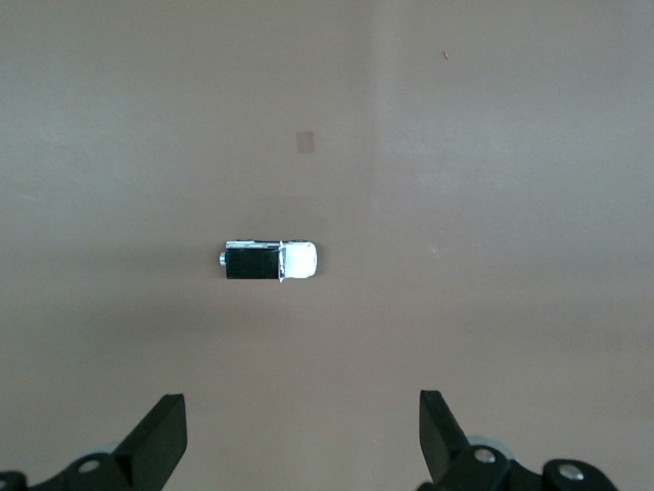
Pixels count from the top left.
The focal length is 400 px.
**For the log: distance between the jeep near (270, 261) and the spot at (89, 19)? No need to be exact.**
40 cm

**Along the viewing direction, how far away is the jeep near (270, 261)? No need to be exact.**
53 cm

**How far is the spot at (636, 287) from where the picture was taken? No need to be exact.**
62 cm

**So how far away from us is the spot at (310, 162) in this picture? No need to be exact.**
56 cm

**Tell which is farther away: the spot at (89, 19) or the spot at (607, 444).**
the spot at (607, 444)

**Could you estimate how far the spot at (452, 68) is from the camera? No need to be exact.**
56 cm

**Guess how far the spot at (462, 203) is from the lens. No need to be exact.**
59 cm

